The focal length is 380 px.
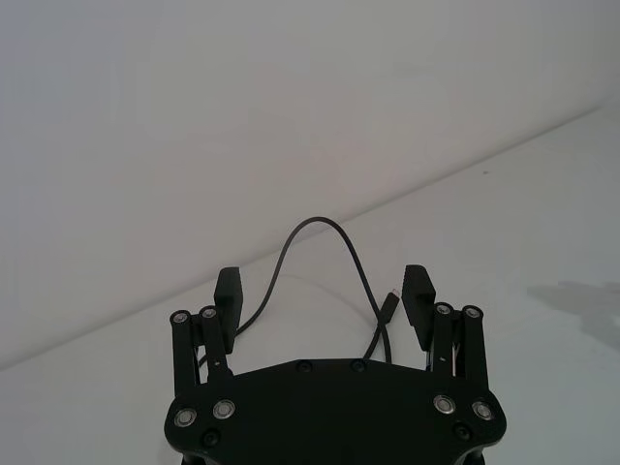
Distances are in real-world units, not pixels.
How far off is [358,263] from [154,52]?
293mm

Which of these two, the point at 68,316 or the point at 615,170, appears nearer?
the point at 68,316

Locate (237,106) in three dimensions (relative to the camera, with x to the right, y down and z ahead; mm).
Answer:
(-73, -131, 390)

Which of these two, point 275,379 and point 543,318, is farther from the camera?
point 543,318

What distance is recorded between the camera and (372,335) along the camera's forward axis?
349 mm

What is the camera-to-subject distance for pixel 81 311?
39.9 cm

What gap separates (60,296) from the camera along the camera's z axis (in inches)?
15.02

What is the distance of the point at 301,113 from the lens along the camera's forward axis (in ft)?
1.40

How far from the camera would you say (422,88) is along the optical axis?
0.47m

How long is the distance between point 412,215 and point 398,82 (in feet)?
0.55

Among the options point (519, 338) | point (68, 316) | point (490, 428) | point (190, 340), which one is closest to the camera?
point (490, 428)

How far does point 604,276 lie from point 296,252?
0.32m

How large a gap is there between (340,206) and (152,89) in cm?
26.8

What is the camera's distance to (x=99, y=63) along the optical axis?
1.052ft

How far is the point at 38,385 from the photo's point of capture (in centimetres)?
37.4

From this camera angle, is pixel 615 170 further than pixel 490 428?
Yes

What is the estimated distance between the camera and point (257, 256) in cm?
47.3

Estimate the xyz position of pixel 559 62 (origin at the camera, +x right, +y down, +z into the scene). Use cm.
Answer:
(38.4, -26.3, 57.8)

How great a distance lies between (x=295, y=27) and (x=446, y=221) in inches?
11.12

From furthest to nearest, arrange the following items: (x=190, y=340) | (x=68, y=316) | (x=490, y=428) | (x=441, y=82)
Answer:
(x=441, y=82), (x=68, y=316), (x=190, y=340), (x=490, y=428)

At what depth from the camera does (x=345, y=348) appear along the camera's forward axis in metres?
0.34

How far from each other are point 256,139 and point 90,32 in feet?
0.57

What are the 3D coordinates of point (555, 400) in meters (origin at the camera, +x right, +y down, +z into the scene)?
(0.173, 0.117, 0.265)
